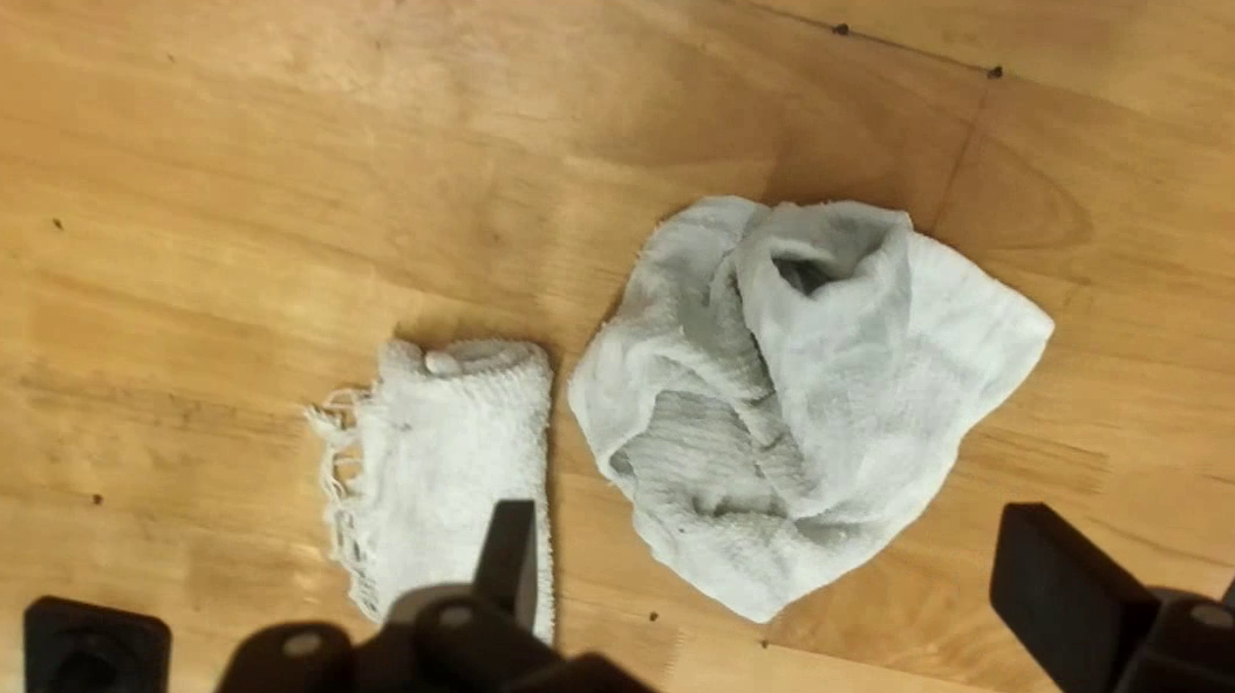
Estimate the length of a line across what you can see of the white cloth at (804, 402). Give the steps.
Actual size: about 17.5 cm
Opposite edges: (630, 278), (933, 495)
Size in pixels = sqrt((933 - 630)^2 + (495 - 278)^2) = 373 px
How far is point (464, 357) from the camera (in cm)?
39.4
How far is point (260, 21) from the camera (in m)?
0.351
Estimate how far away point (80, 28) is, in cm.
35.4
